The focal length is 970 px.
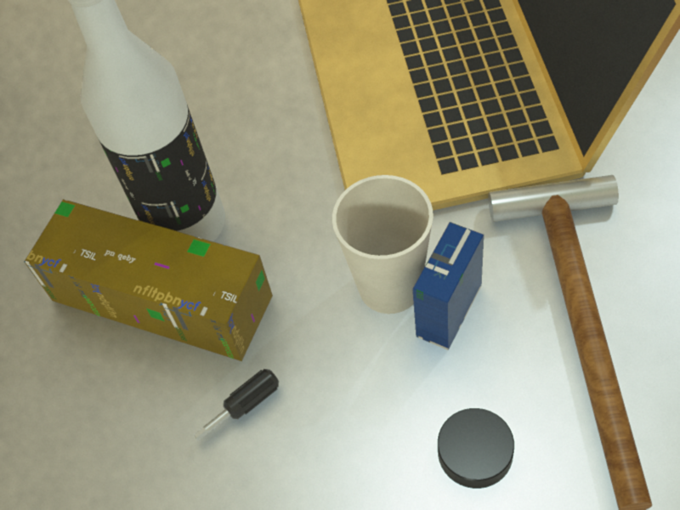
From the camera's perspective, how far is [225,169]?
0.93 m

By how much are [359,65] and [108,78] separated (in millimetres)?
329

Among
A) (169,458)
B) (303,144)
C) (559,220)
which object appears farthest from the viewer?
(303,144)

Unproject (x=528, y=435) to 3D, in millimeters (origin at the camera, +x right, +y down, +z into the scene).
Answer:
(148, 142, 765)

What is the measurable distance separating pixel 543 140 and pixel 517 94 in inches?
2.40

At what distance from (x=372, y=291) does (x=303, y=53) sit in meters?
0.32

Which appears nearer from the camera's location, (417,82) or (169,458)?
(169,458)

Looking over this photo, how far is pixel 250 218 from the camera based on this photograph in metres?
0.90

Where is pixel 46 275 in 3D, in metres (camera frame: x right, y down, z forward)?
(-0.249, 0.018, 0.825)

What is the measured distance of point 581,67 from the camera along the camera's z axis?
86.9 cm

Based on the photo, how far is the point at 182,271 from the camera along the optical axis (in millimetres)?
794

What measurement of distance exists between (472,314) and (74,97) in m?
0.47

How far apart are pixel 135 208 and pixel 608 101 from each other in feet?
1.36

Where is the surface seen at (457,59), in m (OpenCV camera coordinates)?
(0.116, -0.194, 0.962)

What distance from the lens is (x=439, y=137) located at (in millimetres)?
912

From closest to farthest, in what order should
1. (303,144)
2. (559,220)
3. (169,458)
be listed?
(169,458)
(559,220)
(303,144)

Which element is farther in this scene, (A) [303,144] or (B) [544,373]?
(A) [303,144]

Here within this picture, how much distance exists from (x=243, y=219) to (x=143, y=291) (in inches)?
5.76

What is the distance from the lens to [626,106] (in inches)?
31.88

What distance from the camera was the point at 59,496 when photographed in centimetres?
77.7

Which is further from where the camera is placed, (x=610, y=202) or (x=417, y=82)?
(x=417, y=82)

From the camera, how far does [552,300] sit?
82.5 centimetres

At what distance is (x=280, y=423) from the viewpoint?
79.1 centimetres
